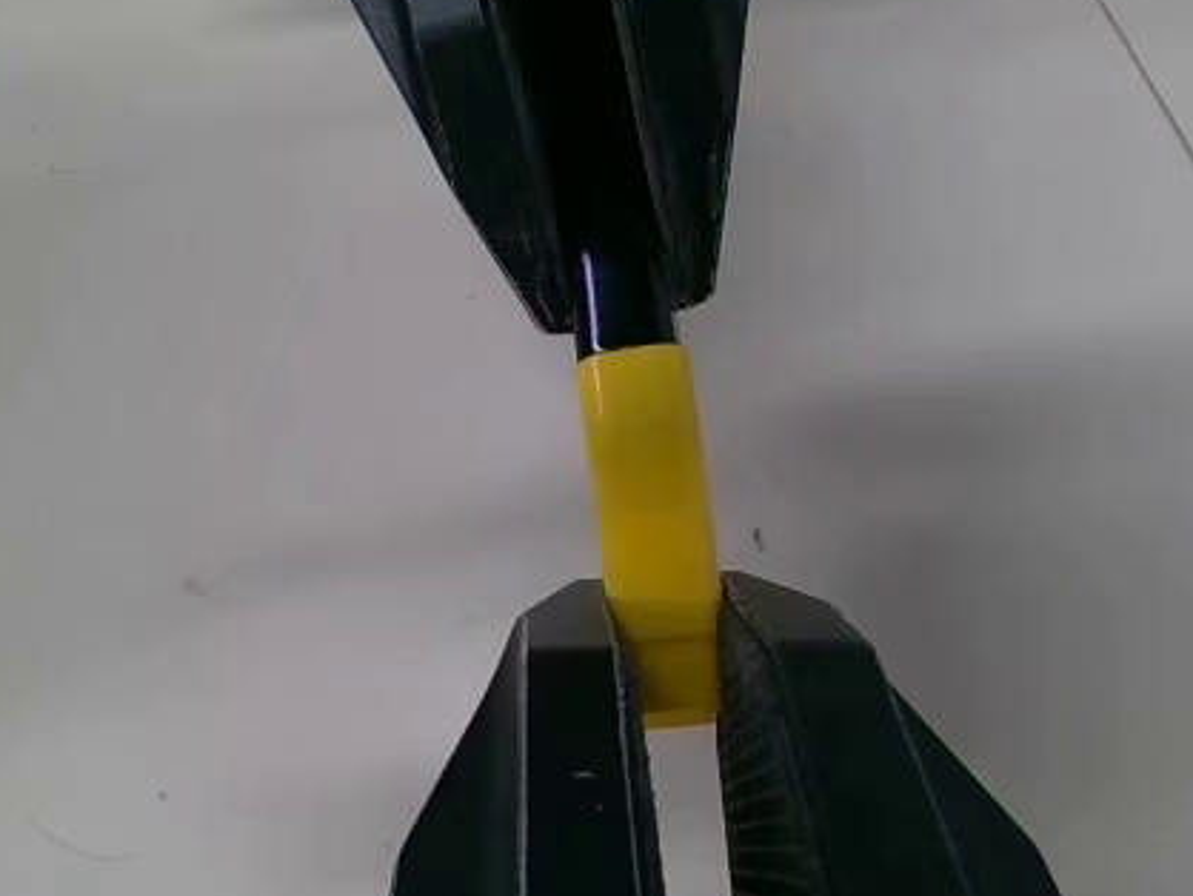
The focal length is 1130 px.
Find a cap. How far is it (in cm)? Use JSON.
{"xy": [637, 509], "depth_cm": 9.2}
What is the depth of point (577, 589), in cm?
9.4
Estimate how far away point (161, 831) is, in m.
0.154
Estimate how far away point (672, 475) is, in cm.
9.2
